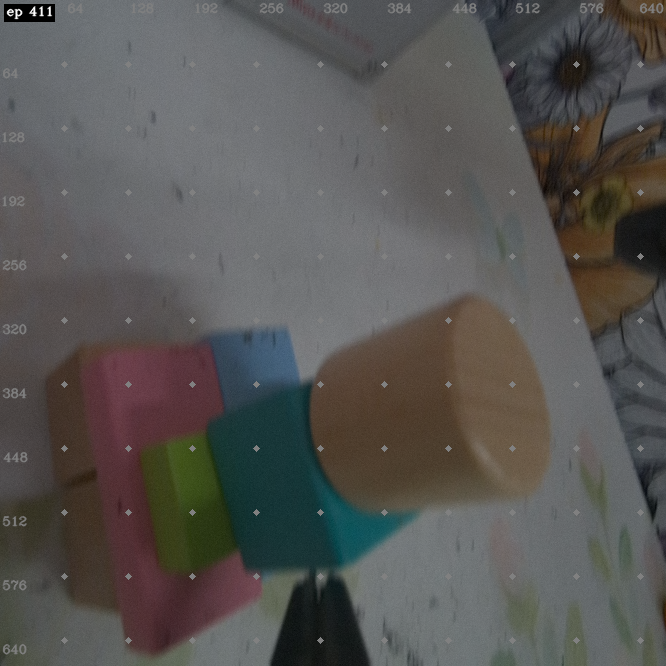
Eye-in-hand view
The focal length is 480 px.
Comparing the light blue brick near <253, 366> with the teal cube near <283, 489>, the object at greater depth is the light blue brick.
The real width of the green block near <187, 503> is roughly 0.6 inches.
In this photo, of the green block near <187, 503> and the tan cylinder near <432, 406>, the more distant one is the green block.
